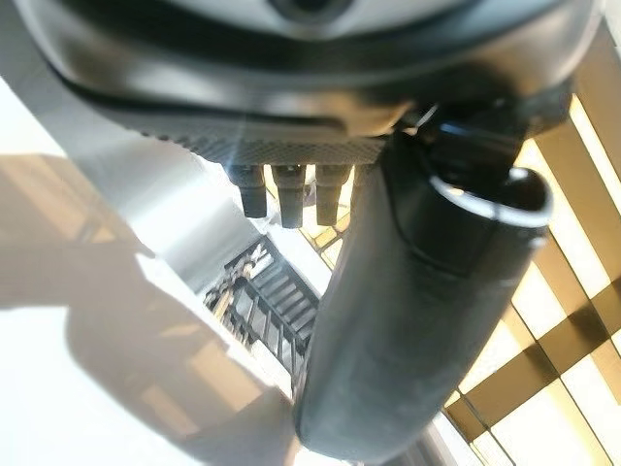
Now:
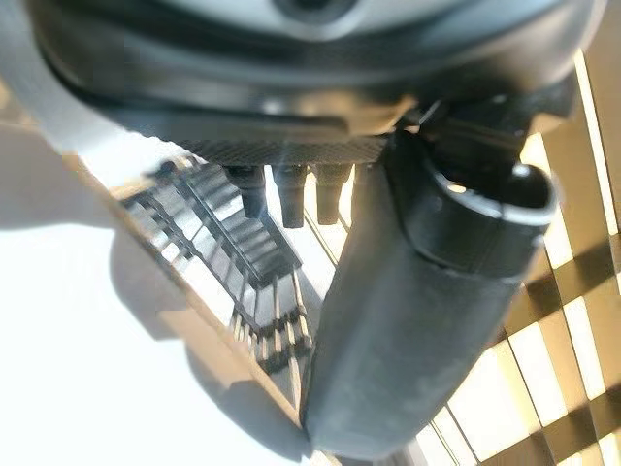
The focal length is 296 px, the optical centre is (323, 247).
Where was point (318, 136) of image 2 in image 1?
on the gripper
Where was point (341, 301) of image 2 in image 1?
on the gripper
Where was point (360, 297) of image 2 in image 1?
on the gripper
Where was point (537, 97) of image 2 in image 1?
on the gripper
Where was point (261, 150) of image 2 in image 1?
on the gripper
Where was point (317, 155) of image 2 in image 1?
on the gripper
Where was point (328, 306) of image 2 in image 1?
on the gripper
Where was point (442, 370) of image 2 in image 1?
on the gripper
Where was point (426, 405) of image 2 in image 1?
on the gripper
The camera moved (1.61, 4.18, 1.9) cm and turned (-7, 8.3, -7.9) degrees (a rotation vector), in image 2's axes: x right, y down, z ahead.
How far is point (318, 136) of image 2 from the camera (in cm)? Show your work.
In image 1: it moves with the camera, so can't triangulate
Depth by eye ~ 6.0 cm
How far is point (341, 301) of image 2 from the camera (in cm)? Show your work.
In image 1: it moves with the camera, so can't triangulate
Depth by eye ~ 7.0 cm
